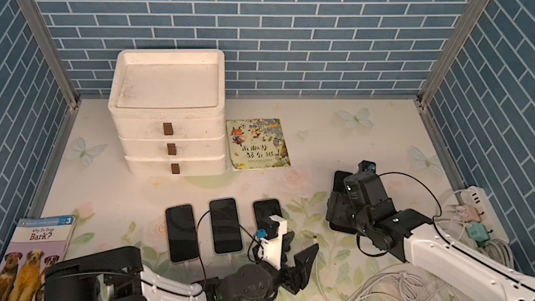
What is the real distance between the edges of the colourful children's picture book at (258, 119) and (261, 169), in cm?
17.6
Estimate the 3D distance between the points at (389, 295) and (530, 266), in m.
0.332
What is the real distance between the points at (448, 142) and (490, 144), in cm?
20.0
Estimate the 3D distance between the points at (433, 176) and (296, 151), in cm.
38.8
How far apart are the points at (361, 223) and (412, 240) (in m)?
0.132
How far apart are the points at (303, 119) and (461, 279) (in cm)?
71.8
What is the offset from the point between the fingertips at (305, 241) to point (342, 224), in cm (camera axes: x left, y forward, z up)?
-8.6, 3.4, 2.6
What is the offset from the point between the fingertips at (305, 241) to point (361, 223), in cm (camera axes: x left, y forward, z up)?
-9.6, -5.3, 5.1
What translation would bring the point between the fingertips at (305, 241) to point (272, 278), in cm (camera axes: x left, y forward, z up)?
7.8, -8.5, -4.1
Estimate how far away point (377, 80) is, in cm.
121.7
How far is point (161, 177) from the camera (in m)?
1.026
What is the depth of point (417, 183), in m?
0.785
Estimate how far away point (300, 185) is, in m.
1.020
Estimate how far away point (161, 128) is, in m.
0.891
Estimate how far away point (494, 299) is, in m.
0.468
